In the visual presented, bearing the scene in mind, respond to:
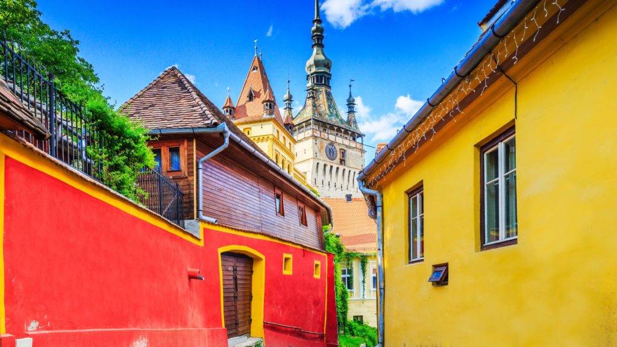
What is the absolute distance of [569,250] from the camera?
4.03 metres

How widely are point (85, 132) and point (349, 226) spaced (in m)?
35.3

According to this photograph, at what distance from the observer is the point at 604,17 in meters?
3.71

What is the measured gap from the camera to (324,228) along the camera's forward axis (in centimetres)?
2645

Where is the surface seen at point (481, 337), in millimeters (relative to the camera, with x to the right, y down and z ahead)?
(1689, 1595, 5512)

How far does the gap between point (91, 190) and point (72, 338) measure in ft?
5.19

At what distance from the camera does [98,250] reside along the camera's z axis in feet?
20.9

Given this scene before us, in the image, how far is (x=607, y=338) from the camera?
3.58 m

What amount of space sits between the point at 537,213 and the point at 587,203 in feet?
2.27

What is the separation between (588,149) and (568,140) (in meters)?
0.27

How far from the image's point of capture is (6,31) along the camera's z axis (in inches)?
821

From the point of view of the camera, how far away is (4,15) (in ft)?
72.1

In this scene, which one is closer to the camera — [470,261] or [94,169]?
[470,261]

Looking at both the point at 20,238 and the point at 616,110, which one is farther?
the point at 20,238

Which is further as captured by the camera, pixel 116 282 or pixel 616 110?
pixel 116 282

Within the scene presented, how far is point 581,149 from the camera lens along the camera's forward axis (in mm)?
3947

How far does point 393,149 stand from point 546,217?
13.6 ft

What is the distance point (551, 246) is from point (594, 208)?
1.99 feet

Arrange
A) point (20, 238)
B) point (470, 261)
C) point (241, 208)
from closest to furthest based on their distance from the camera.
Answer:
point (20, 238) → point (470, 261) → point (241, 208)

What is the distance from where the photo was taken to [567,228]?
406 cm

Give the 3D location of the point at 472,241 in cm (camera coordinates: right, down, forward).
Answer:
(171, 71, 589)

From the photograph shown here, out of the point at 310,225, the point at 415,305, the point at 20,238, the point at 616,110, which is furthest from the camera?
the point at 310,225

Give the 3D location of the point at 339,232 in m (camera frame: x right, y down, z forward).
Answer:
(2.29, 4.38, 41.75)
